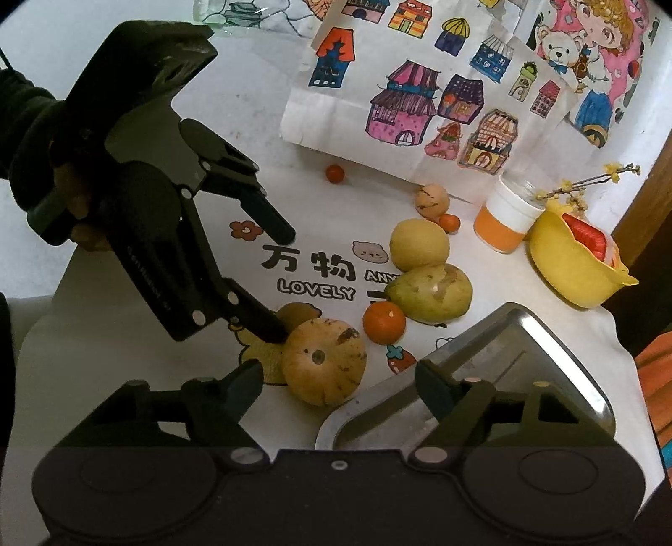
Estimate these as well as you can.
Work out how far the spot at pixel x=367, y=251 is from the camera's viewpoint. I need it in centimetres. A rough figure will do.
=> It's about 32 centimetres away.
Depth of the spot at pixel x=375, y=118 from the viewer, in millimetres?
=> The depth is 344 millimetres.
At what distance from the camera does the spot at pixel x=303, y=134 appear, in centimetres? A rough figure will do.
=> 34 centimetres.
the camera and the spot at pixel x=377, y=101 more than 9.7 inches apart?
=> Yep.
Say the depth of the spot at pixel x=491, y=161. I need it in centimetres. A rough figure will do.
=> The depth is 39 centimetres.
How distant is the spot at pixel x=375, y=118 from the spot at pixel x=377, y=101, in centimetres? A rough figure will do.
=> About 2 centimetres.
